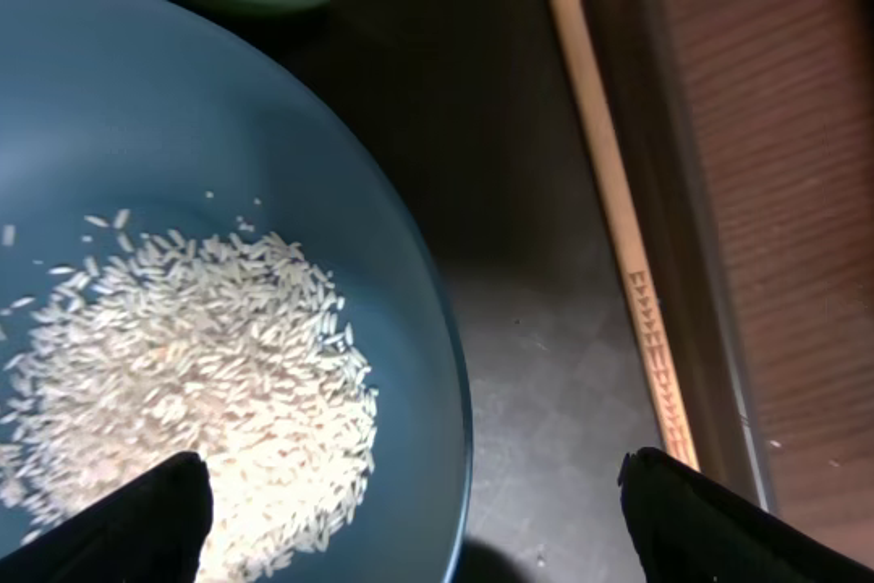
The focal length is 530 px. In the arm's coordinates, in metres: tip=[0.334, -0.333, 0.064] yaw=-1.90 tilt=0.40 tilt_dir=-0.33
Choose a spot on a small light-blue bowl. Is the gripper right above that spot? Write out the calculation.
Small light-blue bowl: pixel (81, 107)
Spot straight below the gripper: (408, 406)
Gap right in the picture ~ -0.088 m
Gap up in the picture ~ 0.079 m
Picture right, in the arm's axes = (cos(yaw), sin(yaw)) = (cos(-1.90), sin(-1.90)) = (-0.323, -0.946)
Picture up, in the arm's axes = (-sin(yaw), cos(yaw)) = (0.946, -0.323)
Move = gap right * picture right + gap up * picture up = -0.088 * (-0.323, -0.946) + 0.079 * (0.946, -0.323) = (0.103, 0.058) m
Goal = tip + move = (0.334, -0.333) + (0.103, 0.058) = (0.437, -0.275) m
Distance to move = sqrt(0.103**2 + 0.058**2) = 0.118 m
Lined up (within 0.02 m)? 0.118 >= 0.02, so no
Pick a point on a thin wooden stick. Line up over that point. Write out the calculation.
Thin wooden stick: pixel (614, 191)
Spot straight below the gripper: (408, 406)
Gap right in the picture ~ 0.058 m
Gap up in the picture ~ 0.059 m
Picture right, in the arm's axes = (cos(yaw), sin(yaw)) = (cos(-1.90), sin(-1.90)) = (-0.323, -0.946)
Picture up, in the arm's axes = (-sin(yaw), cos(yaw)) = (0.946, -0.323)
Move = gap right * picture right + gap up * picture up = 0.058 * (-0.323, -0.946) + 0.059 * (0.946, -0.323) = (0.037, -0.074) m
Goal = tip + move = (0.334, -0.333) + (0.037, -0.074) = (0.371, -0.407) m
Distance to move = sqrt(0.037**2 + (-0.074)**2) = 0.083 m
Lined up to begin with (within 0.02 m)? 0.083 >= 0.02, so no
